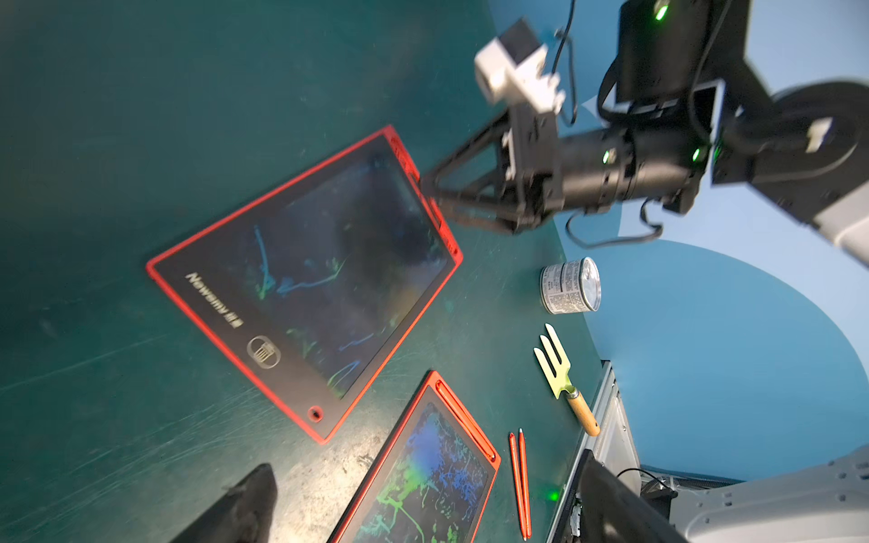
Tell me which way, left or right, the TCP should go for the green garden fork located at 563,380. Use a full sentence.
Horizontally, the green garden fork located at 563,380 is offset from the gripper to the right.
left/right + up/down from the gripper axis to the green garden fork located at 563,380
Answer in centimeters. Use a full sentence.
The alignment correction needed for the green garden fork located at 563,380 in the end effector's frame is 20.3 cm to the right and 23.1 cm down.
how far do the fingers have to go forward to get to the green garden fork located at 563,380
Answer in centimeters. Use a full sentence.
In the gripper's forward direction, the gap from the tips to the green garden fork located at 563,380 measures 29.1 cm.
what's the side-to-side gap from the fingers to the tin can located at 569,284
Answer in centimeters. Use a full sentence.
The lateral move that lines the hand up with the tin can located at 569,284 is 19.4 cm to the right.
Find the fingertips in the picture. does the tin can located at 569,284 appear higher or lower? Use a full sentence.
The tin can located at 569,284 is higher in the picture.
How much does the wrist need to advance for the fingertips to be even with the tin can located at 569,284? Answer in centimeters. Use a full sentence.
The gripper's remaining advance to be level with the tin can located at 569,284 is 31.6 cm.
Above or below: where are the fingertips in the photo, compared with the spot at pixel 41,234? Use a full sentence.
In the photo, the fingertips are below the spot at pixel 41,234.
